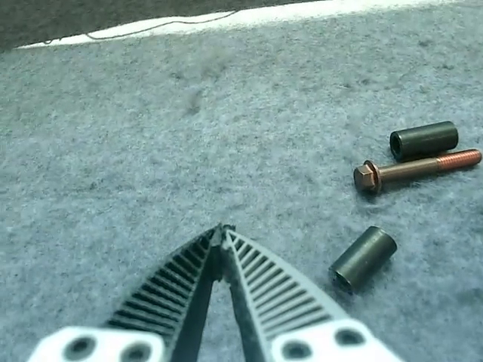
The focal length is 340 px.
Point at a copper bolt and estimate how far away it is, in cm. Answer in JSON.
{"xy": [370, 176], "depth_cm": 19.7}
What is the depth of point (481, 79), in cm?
24.0
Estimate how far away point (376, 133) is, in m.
0.229
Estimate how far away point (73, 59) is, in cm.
33.3
